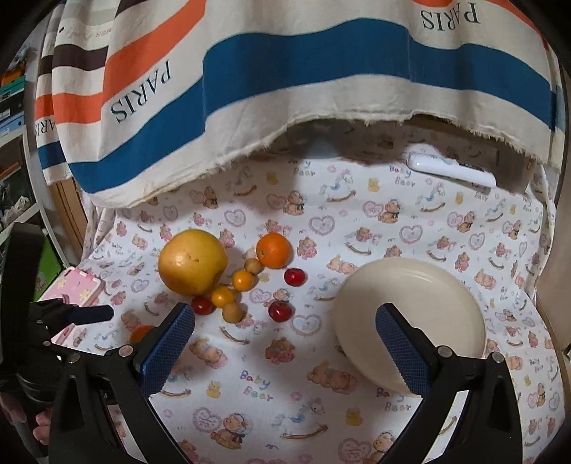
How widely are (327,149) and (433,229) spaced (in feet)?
0.62

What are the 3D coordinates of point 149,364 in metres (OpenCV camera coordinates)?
(-0.049, 0.045, 0.058)

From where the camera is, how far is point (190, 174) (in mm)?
241

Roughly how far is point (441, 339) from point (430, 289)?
0.248ft

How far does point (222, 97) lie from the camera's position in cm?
15.1

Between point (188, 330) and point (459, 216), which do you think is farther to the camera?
point (459, 216)

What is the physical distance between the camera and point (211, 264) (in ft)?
0.80

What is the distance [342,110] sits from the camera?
19.0cm

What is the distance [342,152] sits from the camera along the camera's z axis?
0.28 metres

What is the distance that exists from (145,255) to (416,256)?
1.578 feet

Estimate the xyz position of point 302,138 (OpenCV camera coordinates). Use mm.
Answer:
(23, -135, 267)

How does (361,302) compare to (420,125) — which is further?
(420,125)

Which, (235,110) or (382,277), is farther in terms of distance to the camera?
(382,277)

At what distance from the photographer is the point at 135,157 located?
250mm

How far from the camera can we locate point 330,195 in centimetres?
27.7

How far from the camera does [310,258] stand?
1.071 feet

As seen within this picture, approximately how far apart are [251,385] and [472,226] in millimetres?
365
